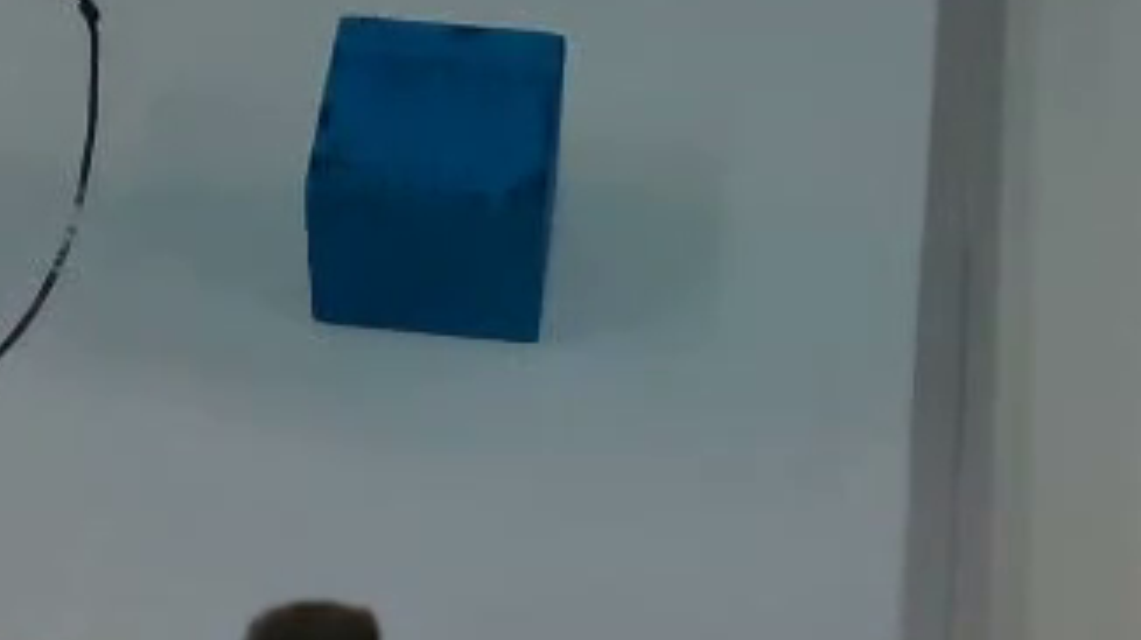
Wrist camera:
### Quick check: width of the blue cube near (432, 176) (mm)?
Probably around 50 millimeters.

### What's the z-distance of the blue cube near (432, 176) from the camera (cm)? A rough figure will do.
The blue cube near (432, 176) sits about 44 centimeters away.

